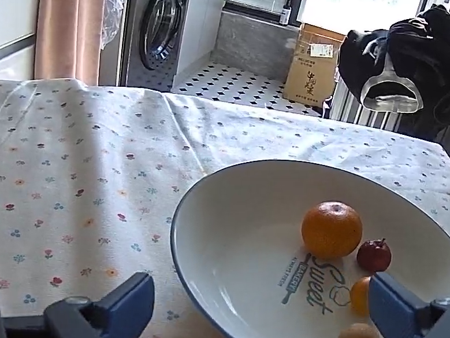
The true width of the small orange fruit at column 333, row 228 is 4.3 cm.
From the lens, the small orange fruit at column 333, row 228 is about 29.2 cm away.
